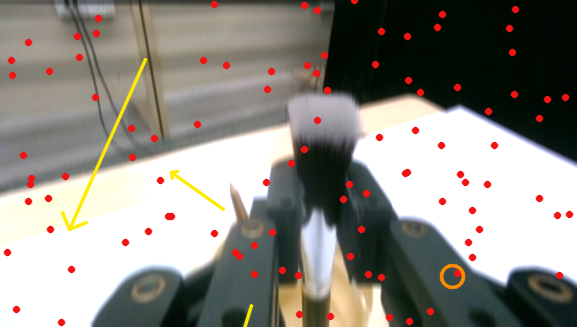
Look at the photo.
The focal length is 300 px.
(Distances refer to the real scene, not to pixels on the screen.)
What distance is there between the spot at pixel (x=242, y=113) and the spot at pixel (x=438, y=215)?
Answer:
Just about 1.606 m.
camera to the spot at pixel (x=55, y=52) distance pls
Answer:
Estimated at 1.025 m.
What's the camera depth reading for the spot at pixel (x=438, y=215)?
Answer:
It's 0.326 m away.
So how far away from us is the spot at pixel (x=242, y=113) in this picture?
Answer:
It's about 1.824 m away.
